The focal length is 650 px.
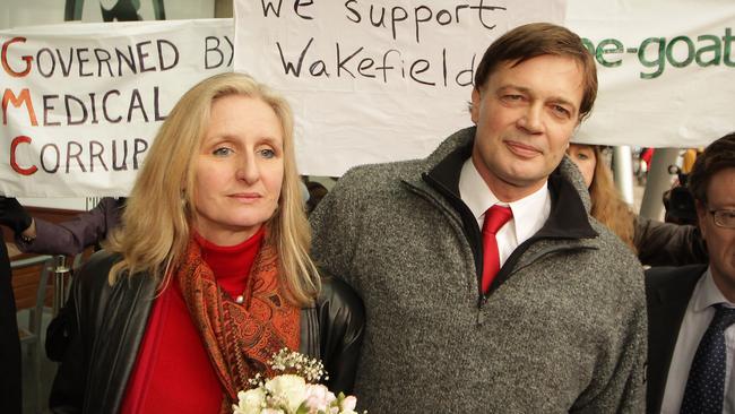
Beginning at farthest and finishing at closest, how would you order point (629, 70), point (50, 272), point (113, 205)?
point (50, 272), point (113, 205), point (629, 70)

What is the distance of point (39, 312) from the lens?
466cm

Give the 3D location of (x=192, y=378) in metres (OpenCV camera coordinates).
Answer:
(-0.47, 0.46, 1.76)

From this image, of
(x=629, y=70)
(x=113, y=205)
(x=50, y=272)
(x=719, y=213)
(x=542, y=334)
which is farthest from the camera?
(x=50, y=272)

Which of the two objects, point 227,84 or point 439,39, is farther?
point 439,39

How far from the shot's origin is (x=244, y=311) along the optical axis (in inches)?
70.5

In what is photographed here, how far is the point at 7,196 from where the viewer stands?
3.31 metres

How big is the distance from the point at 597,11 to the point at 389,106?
1015 millimetres

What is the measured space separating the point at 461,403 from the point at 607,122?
174cm

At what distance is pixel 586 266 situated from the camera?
180 centimetres

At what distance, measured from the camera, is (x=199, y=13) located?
6555 millimetres

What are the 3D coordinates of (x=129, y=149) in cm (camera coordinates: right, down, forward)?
(-116, -28, 317)

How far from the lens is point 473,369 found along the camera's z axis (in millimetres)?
1692

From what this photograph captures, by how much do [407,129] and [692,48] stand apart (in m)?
1.29

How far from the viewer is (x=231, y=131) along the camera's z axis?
179 centimetres

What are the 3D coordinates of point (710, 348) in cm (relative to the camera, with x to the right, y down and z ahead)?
(107, 44, 203)

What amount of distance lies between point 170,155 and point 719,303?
177 centimetres

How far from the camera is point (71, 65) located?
3.23 meters

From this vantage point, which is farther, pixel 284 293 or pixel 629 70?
pixel 629 70

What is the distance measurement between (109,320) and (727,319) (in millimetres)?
1871

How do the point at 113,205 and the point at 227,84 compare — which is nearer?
the point at 227,84

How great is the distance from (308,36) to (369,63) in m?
0.31

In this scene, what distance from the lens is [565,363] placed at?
174 cm
